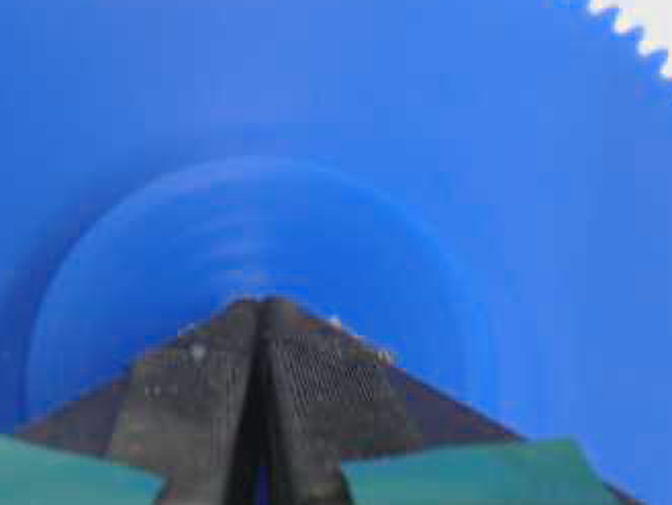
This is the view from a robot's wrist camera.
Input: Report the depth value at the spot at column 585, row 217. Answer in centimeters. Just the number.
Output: 15.1
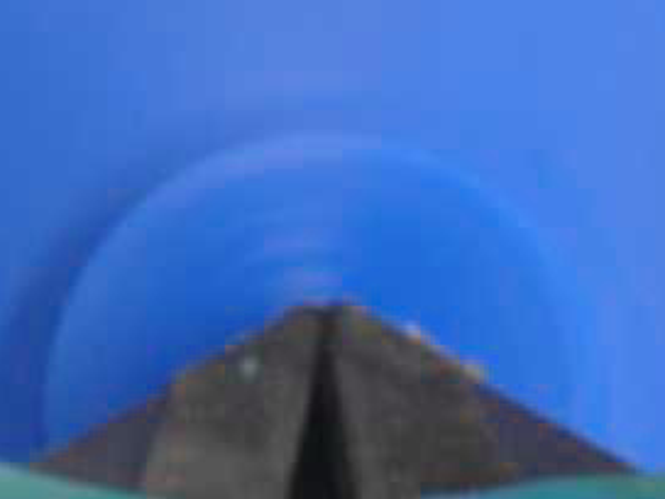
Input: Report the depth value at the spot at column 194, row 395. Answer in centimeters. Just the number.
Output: 11.5
